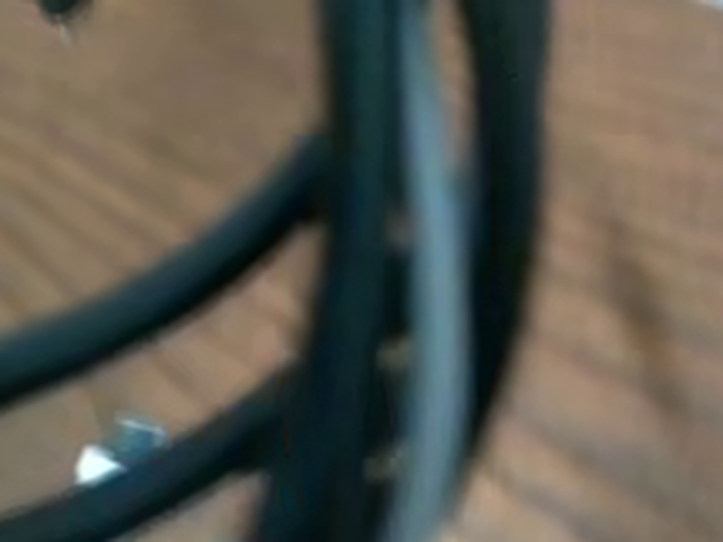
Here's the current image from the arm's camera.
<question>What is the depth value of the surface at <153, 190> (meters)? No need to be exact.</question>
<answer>0.29 meters</answer>
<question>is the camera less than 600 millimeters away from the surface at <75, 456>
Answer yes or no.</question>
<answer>Yes</answer>
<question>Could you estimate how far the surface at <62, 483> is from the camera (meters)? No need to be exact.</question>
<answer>0.29 meters</answer>
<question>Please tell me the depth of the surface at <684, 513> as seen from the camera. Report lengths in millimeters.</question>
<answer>195 millimeters</answer>
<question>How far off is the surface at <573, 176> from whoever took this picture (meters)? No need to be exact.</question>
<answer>0.22 meters</answer>
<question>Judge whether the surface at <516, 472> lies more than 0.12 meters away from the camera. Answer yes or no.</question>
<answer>Yes</answer>
